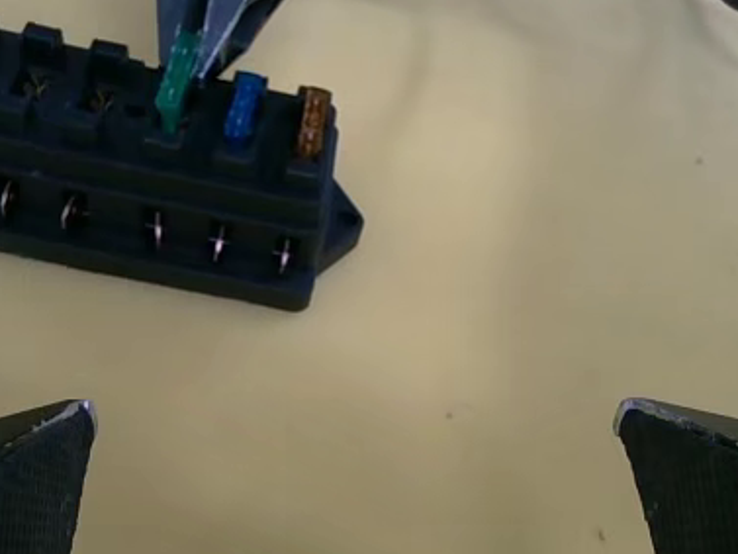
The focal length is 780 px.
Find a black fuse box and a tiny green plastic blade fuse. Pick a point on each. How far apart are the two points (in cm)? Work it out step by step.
Black fuse box: at (40, 153), depth ≈ 16.8 cm
Tiny green plastic blade fuse: at (171, 102), depth ≈ 16.4 cm
Gap in the image plane ≈ 3.1 cm
Depth gap = 16.8 − 16.4 = 0.4 cm
Distance = √(gap in the image plane² + depth gap²) = √(3.1² + 0.4²) = 3.1 cm
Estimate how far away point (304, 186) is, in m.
0.169
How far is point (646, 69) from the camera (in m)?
0.270
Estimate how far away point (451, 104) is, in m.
0.245
